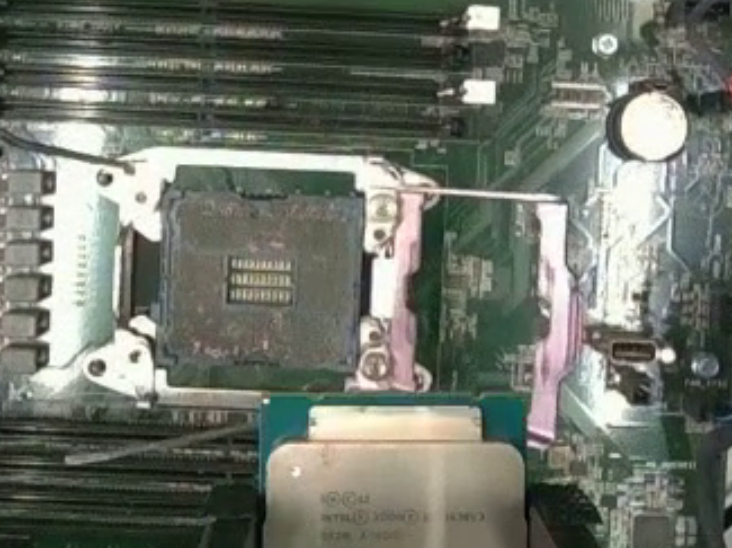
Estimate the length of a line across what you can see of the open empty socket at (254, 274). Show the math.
Real size ≈ 8.5 cm
Edges: (120, 271), (410, 278)
Size in the image = sqrt((410 - 120)^2 + (278 - 271)^2) = 290 px
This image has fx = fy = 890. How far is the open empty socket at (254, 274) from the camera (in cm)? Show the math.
Depth = focal length * real size / size in the image = 890 * 8.5 / 290 = 26.1 cm
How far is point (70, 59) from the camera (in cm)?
26.4
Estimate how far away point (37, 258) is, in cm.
25.9
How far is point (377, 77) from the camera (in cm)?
26.5
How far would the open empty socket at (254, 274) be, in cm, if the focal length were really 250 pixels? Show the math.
Depth = focal length * real size / size in the image = 250 * 8.5 / 290 = 7.3 cm
